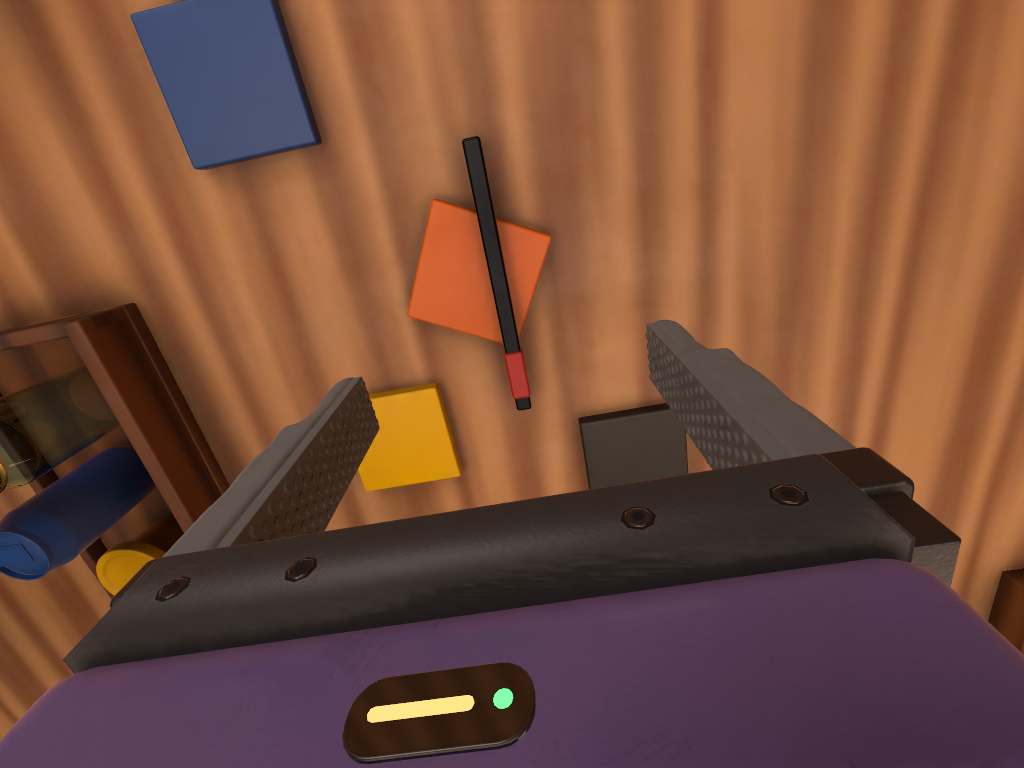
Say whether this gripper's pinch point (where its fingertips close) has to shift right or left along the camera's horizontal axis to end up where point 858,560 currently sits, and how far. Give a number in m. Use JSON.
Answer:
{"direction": "right", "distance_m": 0.042}

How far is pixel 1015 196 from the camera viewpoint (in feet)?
1.006

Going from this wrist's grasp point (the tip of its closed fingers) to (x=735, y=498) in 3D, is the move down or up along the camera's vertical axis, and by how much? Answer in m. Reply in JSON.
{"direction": "down", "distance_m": 0.018}

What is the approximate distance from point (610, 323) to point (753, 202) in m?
0.119

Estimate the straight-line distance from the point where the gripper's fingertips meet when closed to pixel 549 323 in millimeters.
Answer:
163

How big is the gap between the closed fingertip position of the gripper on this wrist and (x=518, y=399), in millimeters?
155

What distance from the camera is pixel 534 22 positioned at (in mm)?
270

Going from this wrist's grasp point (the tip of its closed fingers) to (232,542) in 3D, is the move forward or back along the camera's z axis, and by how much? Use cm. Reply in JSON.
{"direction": "back", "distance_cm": 8.6}

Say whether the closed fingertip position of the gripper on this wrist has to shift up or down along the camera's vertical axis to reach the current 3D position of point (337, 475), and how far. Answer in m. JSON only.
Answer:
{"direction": "down", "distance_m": 0.031}

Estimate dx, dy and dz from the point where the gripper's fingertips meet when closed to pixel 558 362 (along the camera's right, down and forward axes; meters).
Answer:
(0.037, -0.014, 0.167)

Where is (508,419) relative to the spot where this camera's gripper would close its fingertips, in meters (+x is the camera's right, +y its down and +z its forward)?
(-0.001, 0.030, 0.186)

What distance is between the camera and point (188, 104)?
0.907 ft

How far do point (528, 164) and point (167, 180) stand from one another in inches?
9.15

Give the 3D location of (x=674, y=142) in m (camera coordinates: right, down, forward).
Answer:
(0.101, -0.151, 0.295)

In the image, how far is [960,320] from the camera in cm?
34.0

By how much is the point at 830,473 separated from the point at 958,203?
369 millimetres

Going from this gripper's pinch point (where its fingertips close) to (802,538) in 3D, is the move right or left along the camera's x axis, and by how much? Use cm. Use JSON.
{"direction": "right", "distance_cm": 3.8}

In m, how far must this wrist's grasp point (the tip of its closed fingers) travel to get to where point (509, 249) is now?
0.150

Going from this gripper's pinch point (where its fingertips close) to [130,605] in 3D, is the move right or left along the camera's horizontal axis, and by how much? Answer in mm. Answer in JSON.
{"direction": "left", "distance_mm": 55}

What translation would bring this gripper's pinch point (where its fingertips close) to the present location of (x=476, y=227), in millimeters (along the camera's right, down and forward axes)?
(-21, -98, 118)
